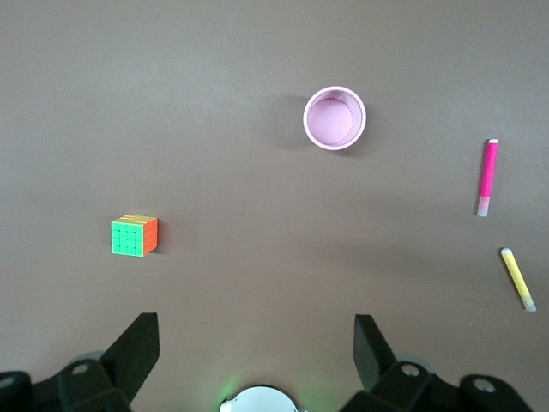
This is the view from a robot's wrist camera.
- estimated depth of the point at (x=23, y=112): 62.2 cm.
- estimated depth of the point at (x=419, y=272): 61.6 cm.
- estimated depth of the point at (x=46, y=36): 58.8 cm.
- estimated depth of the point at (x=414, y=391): 9.4 cm.
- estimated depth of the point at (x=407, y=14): 52.9 cm.
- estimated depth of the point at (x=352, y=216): 60.6 cm.
